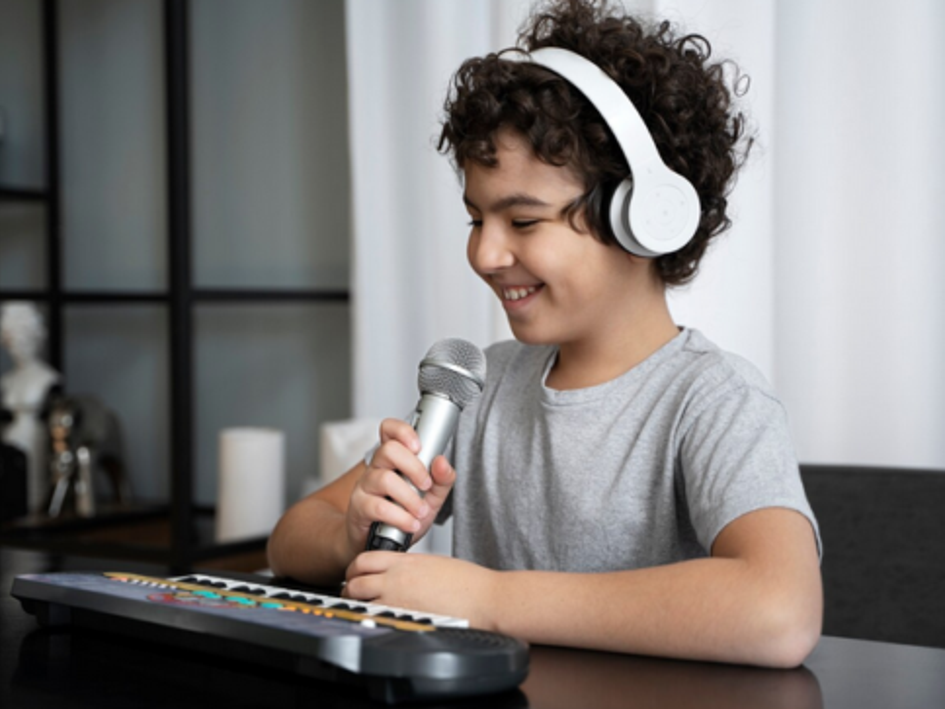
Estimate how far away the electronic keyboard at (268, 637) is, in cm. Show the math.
Endpoints: (14, 579), (521, 680)
Physical size ≈ 31.5 cm
Size in the image = √((521 - 14)² + (680 - 579)²) = 517 px
Focal length ≈ 1170 px
Depth = focal length × physical size / size in the image = 1170 × 31.5 / 517 = 71.3 cm
